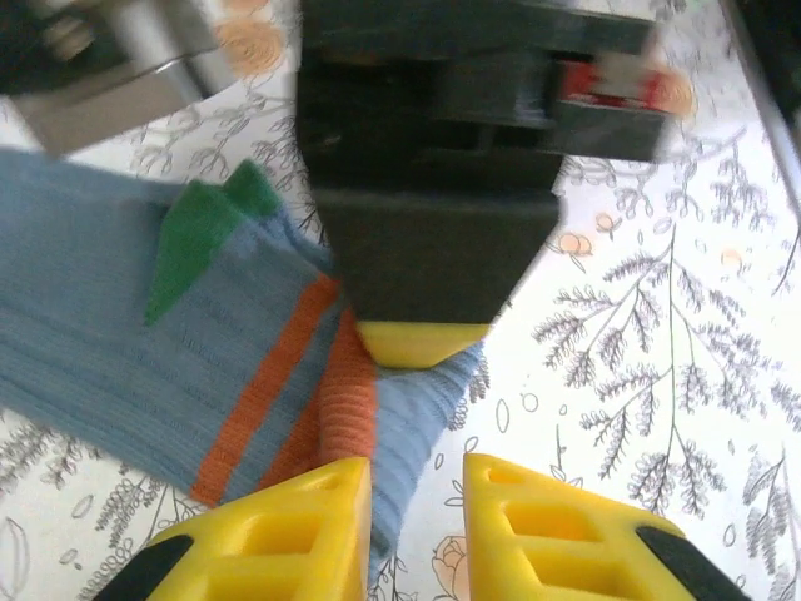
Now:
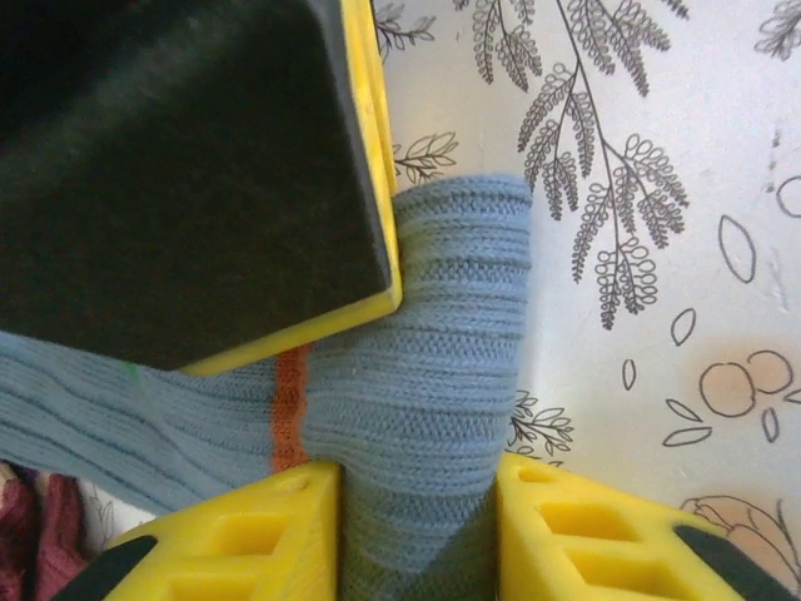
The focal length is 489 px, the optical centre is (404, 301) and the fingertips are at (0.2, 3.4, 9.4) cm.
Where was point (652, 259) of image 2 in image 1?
[467, 407]
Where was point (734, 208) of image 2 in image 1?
[506, 397]
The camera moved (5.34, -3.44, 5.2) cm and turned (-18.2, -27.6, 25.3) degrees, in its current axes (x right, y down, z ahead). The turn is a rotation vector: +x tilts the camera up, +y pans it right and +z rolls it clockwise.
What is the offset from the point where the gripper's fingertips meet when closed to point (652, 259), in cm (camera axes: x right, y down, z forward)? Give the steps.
Same point in image 1: (467, 407)
Lens distortion: small
Corrected for the turn = (467, 407) rotated by (18.2, 27.6, -25.3) degrees = (751, 152)
Shift in y = 152 - 259 = -107 px
Pixels from centre = 152 - 301 = -149 px
Depth = (focal length · move down - pixels from centre · move ahead) / shift = (489 · (-3.44) - (-149) · 5.2) / (-107) = (-1682.16 - (-774.8)) / (-107) = -907.36 / (-107) = 8.5 cm
Right of the camera = (x - centre x) · depth / focal length = (652 - 404) · 8.5 / 489 = 4.3 cm
Down from the camera = (y - centre y) · depth / focal length = (259 - 301) · 8.5 / 489 = -0.7 cm
From the fingertips = (right, down, depth) - fingertips = (4.3, -0.7, 8.5) - (0.2, 3.4, 9.4) = (4.1, -4.1, -0.9) cm
Between the fingers? no
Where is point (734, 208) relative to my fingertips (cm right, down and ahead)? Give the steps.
Same point in image 1: (506, 397)
Lens distortion: small
Corrected for the turn = (506, 397) rotated by (18.2, 27.6, -25.3) degrees = (805, 116)
Shift in y = 116 - 208 = -92 px
Pixels from centre = 116 - 301 = -185 px
Depth = (focal length · move down - pixels from centre · move ahead) / shift = (489 · (-3.44) - (-185) · 5.2) / (-92) = (-1682.16 - (-962)) / (-92) = -720.16 / (-92) = 7.8 cm
Right of the camera = (x - centre x) · depth / focal length = (734 - 404) · 7.8 / 489 = 5.3 cm
Down from the camera = (y - centre y) · depth / focal length = (208 - 301) · 7.8 / 489 = -1.5 cm
From the fingertips = (right, down, depth) - fingertips = (5.3, -1.5, 7.8) - (0.2, 3.4, 9.4) = (5.1, -4.9, -1.6) cm
Between the fingers? no
